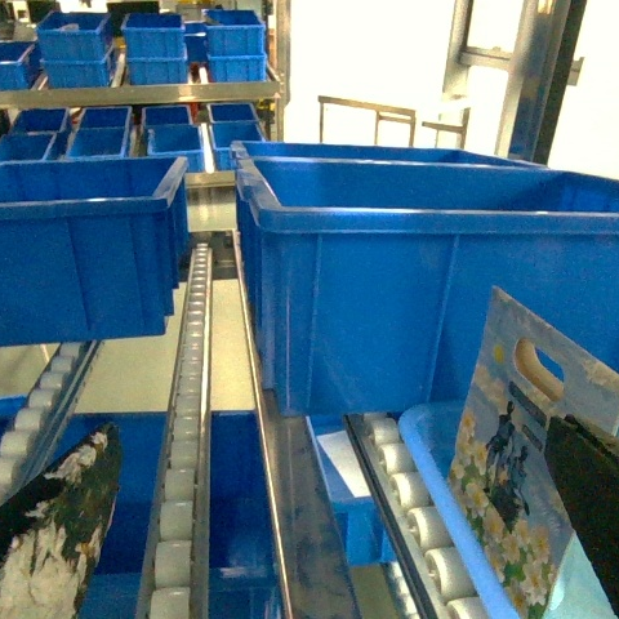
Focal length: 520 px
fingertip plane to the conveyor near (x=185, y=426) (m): 0.277
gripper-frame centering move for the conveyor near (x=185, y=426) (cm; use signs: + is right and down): [-10.6, 24.4]
